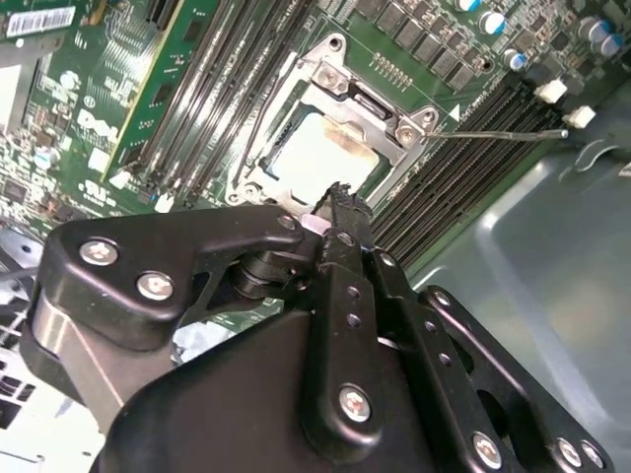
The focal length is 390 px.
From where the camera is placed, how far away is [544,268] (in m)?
0.173

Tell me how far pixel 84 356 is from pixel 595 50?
0.711 feet

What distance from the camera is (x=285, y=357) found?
0.074 metres

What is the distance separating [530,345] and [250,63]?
0.169m

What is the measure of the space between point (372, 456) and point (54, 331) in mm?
59

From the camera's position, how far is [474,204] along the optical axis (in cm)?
21.3

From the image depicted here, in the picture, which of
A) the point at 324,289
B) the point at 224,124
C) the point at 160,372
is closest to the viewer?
the point at 160,372

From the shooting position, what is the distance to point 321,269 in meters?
0.100

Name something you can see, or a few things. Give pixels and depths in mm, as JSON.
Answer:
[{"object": "thin rod", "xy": [508, 134], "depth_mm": 181}]

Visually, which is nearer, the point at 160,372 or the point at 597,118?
the point at 160,372

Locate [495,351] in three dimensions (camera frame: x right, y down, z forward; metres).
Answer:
(0.048, 0.031, 0.102)

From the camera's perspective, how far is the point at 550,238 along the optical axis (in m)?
0.179

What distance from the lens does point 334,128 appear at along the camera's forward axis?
0.185 metres

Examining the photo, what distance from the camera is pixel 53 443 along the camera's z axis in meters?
0.208

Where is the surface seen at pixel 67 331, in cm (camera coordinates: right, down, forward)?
(-4.2, 1.7, 6.7)

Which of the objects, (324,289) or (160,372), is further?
(324,289)

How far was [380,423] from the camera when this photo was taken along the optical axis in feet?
0.204

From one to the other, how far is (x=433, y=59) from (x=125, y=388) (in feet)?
0.561
